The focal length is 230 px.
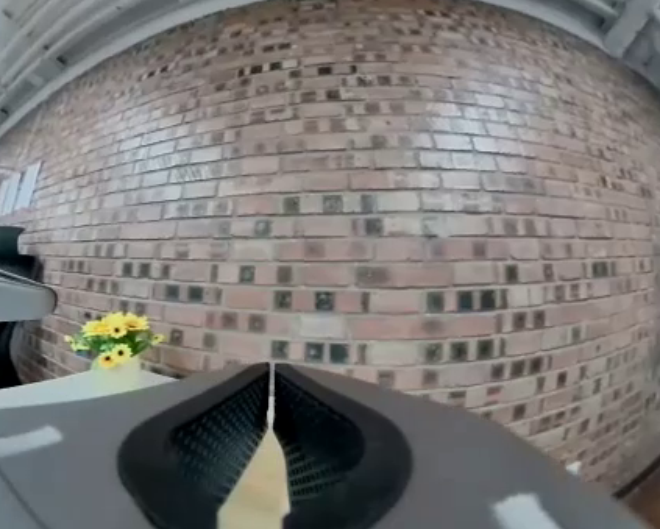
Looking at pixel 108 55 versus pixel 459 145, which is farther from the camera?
pixel 108 55

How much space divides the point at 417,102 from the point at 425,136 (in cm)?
12.4

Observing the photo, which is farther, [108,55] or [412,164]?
[108,55]

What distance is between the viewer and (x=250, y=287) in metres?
0.54

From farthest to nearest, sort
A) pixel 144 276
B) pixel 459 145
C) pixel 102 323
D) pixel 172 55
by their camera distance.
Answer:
pixel 172 55
pixel 459 145
pixel 144 276
pixel 102 323

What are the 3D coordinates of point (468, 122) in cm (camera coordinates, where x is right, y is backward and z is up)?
(41.7, -59.6, 39.4)

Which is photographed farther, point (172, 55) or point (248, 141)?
point (172, 55)

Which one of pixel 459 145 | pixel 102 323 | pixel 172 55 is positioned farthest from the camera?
pixel 172 55

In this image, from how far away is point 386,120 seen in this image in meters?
0.59

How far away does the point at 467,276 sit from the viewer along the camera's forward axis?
0.54 m

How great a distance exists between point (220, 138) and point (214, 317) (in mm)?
517

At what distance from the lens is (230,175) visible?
57.5 cm

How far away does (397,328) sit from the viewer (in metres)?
0.53

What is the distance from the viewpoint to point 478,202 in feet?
1.86

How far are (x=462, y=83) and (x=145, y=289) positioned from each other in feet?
3.77

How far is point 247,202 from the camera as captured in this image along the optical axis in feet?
1.85

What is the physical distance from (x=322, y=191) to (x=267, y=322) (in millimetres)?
342

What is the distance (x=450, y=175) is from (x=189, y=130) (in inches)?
30.54

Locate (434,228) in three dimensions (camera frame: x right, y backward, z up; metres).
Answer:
(0.250, -0.557, 0.082)

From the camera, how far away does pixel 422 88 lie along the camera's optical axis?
24.07 inches

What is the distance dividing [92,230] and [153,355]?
1.654 ft

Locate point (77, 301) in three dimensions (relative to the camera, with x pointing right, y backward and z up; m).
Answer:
(-0.843, -0.521, -0.146)

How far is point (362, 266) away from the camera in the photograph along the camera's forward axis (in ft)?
1.79
